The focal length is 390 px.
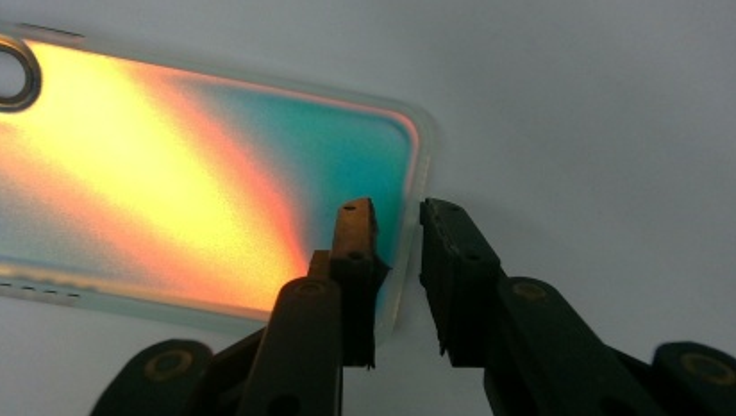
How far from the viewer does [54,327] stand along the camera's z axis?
0.12 meters

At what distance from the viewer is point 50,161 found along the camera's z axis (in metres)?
0.11

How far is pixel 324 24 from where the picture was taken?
0.356 feet

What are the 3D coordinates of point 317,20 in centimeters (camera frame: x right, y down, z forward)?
(-1.4, -5.3, 10.8)

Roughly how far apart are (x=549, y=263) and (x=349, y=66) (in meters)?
0.08

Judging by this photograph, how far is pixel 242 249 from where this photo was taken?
0.12 m

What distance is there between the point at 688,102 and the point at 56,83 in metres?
0.18

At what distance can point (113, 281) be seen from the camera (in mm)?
117

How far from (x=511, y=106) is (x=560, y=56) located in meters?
0.02

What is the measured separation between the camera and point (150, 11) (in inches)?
4.21

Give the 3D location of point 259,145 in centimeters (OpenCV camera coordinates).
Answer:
(-3.1, -1.8, 11.3)

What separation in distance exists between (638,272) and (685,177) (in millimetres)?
32

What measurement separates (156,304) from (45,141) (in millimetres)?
57

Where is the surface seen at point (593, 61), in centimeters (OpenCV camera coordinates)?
(6.5, -4.2, 11.2)

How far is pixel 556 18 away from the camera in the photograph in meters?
0.11

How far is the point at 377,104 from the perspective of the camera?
0.11 metres

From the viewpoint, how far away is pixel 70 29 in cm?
10.7
